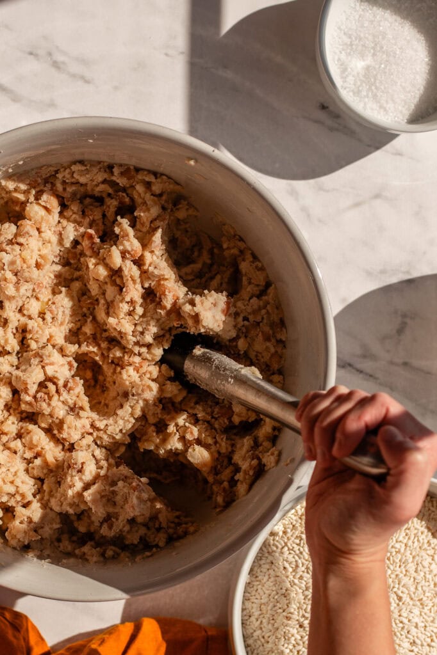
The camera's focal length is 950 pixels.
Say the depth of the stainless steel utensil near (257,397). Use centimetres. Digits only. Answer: 68.3
